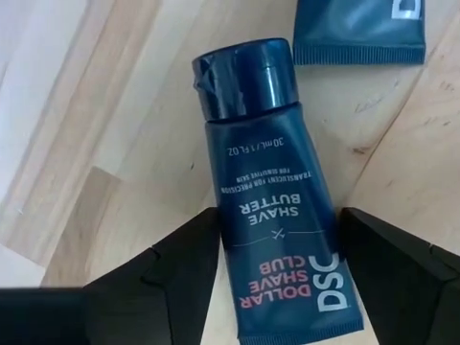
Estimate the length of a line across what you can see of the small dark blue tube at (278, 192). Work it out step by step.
Real size ~ 3.3 cm
Edges: (218, 207), (324, 181)
Size in pixels = sqrt((324 - 218)**2 + (207 - 181)**2) = 109 px
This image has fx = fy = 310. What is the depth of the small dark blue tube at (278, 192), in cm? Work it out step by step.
Distance from the camera = focal length * real size / size in pixels = 310 * 3.3 / 109 = 9.4 cm
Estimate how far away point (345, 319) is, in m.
0.089
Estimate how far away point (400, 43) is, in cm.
9.2
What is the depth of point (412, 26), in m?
0.091
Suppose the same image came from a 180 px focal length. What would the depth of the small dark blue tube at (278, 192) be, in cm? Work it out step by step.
Distance from the camera = focal length * real size / size in pixels = 180 * 3.3 / 109 = 5.4 cm
